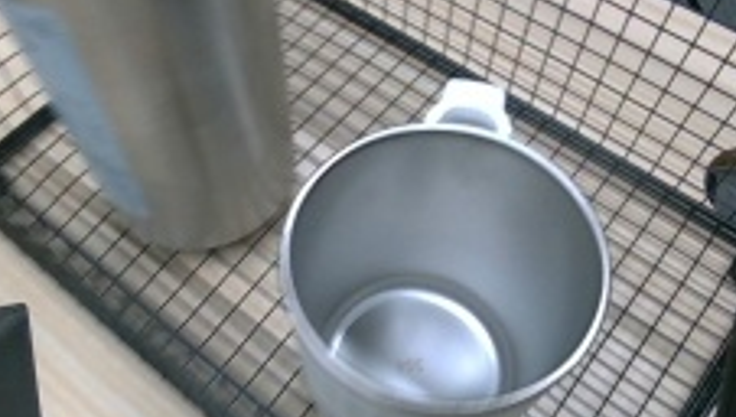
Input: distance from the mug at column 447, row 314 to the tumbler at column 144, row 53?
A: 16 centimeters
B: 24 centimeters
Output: A
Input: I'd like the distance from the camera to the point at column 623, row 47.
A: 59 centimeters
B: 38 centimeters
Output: B
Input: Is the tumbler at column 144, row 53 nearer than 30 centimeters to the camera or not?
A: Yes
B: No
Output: A
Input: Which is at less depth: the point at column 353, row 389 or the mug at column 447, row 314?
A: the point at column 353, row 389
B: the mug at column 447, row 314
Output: A
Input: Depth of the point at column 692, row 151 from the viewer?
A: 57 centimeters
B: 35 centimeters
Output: B
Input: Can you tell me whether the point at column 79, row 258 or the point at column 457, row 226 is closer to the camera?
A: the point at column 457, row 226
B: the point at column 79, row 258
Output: A
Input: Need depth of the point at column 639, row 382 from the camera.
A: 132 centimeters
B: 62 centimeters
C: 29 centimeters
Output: C
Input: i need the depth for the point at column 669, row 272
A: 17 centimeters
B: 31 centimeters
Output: B
